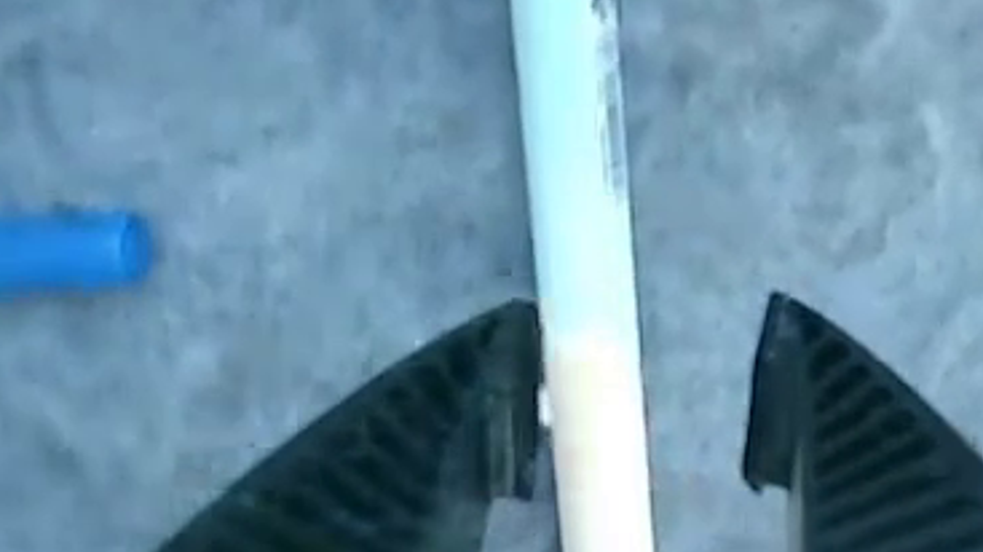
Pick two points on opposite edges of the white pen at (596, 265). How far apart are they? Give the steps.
Actual span ≈ 1.2 cm
Opposite edges: (538, 270), (634, 263)
Span in the image = sqrt((634 - 538)^2 + (270 - 263)^2) = 96 px
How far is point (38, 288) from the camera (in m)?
0.15
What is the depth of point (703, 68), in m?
0.15
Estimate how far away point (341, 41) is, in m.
0.15
